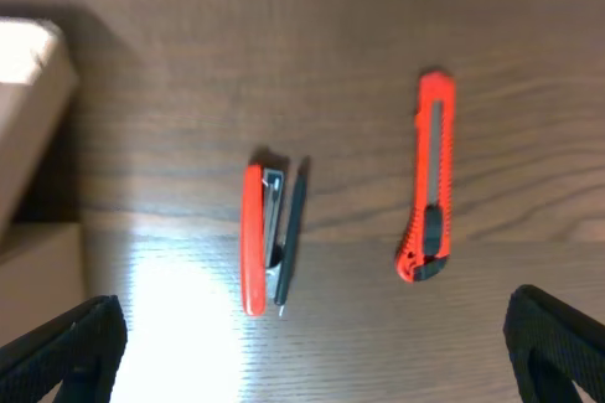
(1) How far does the hand have to reach forward to get level with the red box cutter at 424,249?
Solution: 6.6 in.
(2) how far left-right is the red box cutter at 424,249 relative to the hand
Solution: 3.3 in to the right.
